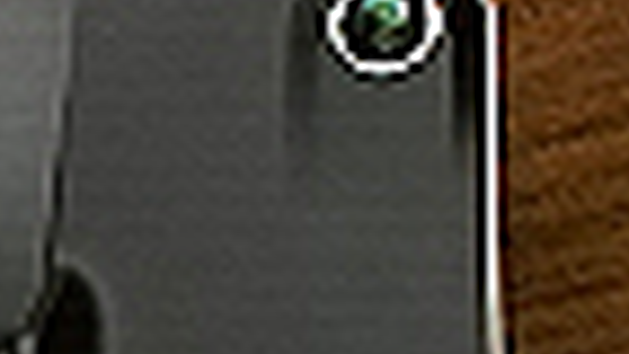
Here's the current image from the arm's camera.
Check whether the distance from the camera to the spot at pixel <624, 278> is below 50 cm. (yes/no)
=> No
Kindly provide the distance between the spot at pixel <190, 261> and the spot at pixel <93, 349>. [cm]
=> 6.8 cm
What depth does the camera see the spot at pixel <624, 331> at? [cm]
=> 66.5 cm
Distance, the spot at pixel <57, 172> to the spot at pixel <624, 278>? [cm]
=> 44.8 cm
